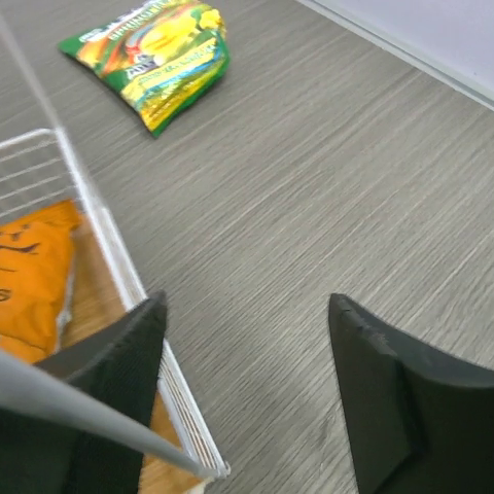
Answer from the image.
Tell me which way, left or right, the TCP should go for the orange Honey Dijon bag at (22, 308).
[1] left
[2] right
[1]
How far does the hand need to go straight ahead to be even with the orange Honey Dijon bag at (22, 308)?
24 millimeters
